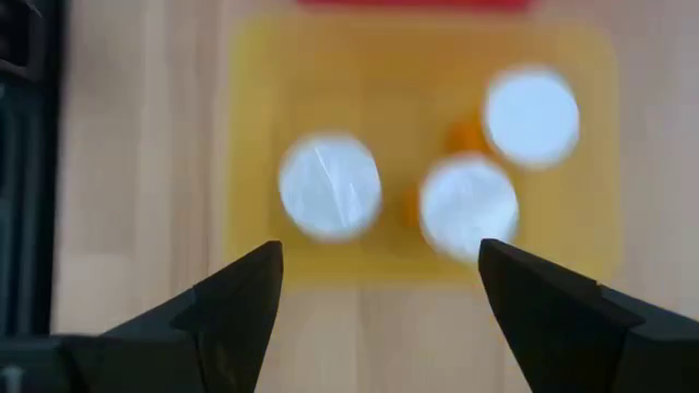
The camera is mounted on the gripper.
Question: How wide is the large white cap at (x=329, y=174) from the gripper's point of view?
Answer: 1.7 inches

